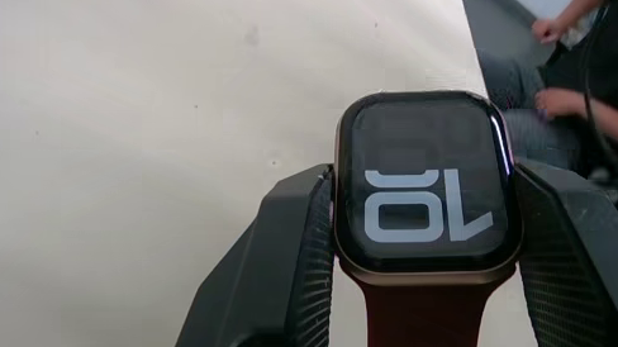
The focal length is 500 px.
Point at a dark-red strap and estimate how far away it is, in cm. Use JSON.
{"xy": [423, 328], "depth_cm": 9.1}
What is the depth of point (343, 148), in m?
0.102
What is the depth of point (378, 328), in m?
0.092
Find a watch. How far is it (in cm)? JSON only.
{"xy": [428, 229], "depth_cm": 8.8}
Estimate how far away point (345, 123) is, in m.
0.107
